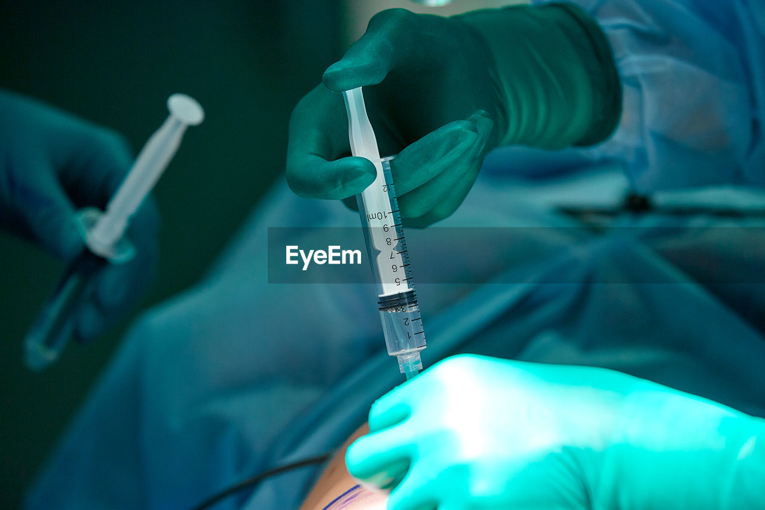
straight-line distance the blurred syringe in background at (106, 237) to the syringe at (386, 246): 7 inches
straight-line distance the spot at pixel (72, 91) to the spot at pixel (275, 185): 5 inches
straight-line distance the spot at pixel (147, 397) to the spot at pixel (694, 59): 12 inches
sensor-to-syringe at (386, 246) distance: 10 inches
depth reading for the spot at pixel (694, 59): 12 inches
